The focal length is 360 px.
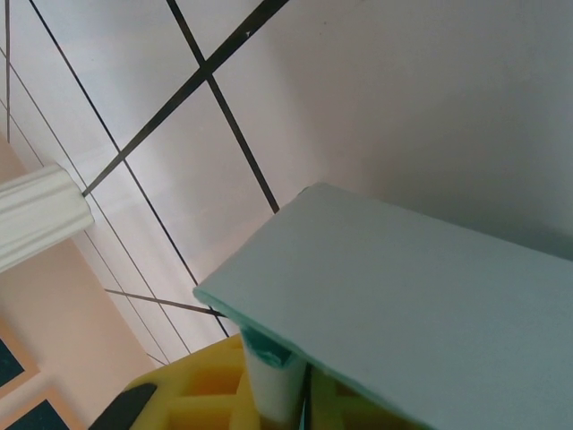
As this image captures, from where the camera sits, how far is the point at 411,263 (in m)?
0.059

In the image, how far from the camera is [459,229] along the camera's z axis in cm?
6.5

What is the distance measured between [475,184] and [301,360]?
46 mm

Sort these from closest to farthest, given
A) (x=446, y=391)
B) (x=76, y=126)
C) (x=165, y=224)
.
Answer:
(x=446, y=391), (x=165, y=224), (x=76, y=126)

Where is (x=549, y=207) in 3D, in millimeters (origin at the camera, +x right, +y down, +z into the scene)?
(46, -2, 61)

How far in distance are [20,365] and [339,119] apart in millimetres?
500

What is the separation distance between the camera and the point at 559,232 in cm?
6.2

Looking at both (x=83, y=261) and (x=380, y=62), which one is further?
(x=83, y=261)

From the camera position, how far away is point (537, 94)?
5.4cm

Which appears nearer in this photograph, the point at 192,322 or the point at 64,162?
the point at 192,322

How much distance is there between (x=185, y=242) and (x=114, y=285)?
24.7cm

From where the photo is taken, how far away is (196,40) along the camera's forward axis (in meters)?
0.101

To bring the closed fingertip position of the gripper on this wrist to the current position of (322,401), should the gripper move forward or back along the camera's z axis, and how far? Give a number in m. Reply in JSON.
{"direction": "back", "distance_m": 0.035}

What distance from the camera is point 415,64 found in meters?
0.064

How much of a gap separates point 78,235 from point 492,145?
41.1 centimetres

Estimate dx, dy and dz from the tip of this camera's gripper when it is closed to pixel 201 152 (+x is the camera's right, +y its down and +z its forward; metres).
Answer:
(-0.032, -0.058, 0.035)

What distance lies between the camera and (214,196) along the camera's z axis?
13.8 cm

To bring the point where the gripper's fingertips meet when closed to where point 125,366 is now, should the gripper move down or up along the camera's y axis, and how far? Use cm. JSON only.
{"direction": "down", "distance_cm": 16.7}

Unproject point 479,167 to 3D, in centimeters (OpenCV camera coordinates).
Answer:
(3.6, -0.9, 6.6)

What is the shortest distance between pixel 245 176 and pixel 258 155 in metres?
0.012

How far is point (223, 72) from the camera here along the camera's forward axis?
100 mm

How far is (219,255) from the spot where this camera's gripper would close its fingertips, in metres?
0.076

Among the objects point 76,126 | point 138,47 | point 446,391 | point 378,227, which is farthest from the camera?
point 76,126

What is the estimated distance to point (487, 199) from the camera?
6.8 cm

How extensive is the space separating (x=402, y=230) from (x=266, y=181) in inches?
2.20

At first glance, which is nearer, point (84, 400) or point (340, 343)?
point (340, 343)

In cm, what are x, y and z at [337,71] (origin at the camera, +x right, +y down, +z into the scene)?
(1.1, -3.1, 7.6)
